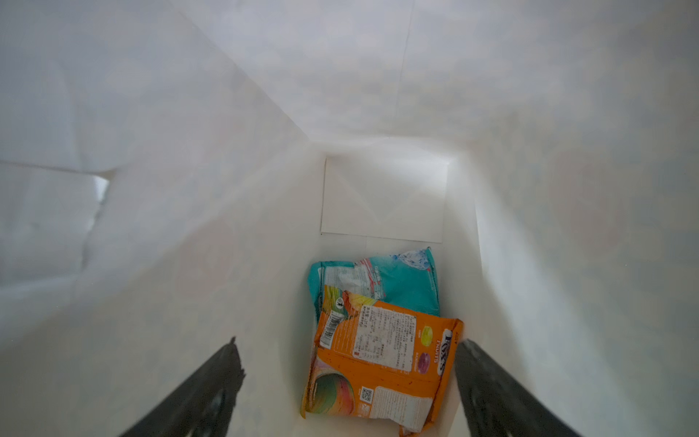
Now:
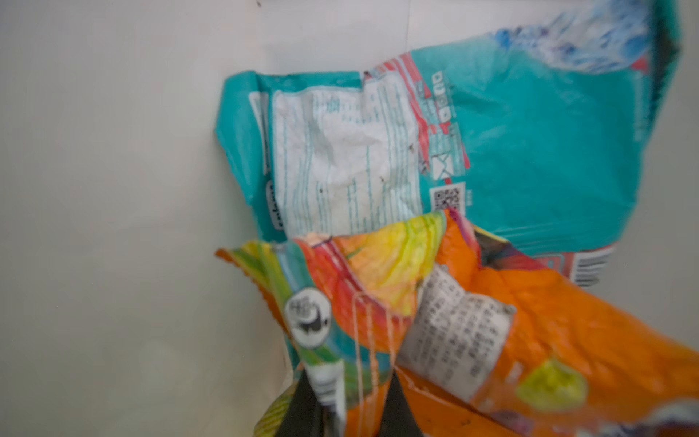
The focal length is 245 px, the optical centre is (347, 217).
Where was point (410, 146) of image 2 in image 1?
[367, 288]
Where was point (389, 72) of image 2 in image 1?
[362, 264]
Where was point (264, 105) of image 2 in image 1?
[322, 271]
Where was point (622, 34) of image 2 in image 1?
[423, 260]
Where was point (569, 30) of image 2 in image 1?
[411, 257]
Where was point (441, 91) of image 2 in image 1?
[377, 271]
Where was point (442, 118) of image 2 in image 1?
[378, 279]
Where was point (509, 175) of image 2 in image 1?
[398, 297]
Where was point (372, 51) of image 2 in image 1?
[357, 256]
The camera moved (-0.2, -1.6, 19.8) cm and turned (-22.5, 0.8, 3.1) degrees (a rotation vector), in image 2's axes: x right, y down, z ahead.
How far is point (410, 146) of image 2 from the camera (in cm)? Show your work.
Match in image 1: (367, 288)
Lens distortion: small
Corrected for the turn = (367, 288) rotated by (22.5, -0.8, -3.1) degrees = (364, 189)
Shift in x = 364 - 410 = -46 px
Pixels from centre = 364 - 347 = 17 px
Depth = (focal length * move right - pixels from centre * move ahead) / shift = (245 * (-0.2) - 17 * 19.8) / (-46) = (-49 - 336.6) / (-46) = -385.6 / (-46) = 8.4 cm
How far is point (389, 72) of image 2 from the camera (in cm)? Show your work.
Match in image 1: (362, 264)
Lens distortion: small, but non-square pixels can throw off triangulation
Depth ≈ 8.6 cm
